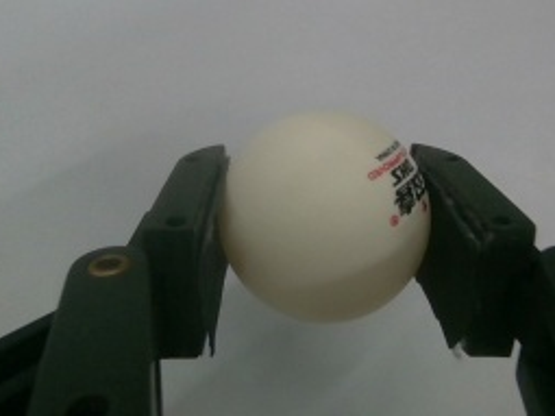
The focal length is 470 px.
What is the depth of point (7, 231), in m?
0.14
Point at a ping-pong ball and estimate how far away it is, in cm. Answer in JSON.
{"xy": [325, 208], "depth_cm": 6.8}
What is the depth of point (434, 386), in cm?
13.7
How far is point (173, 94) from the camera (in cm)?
17.0
